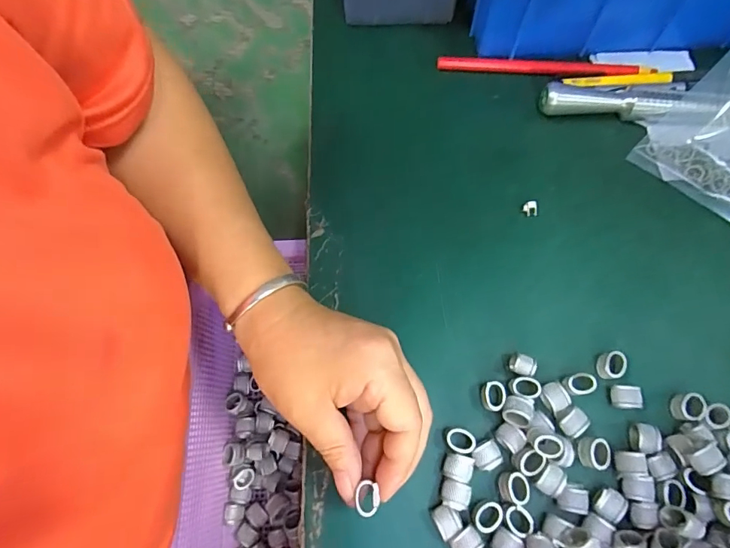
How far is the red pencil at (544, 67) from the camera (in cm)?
34.5
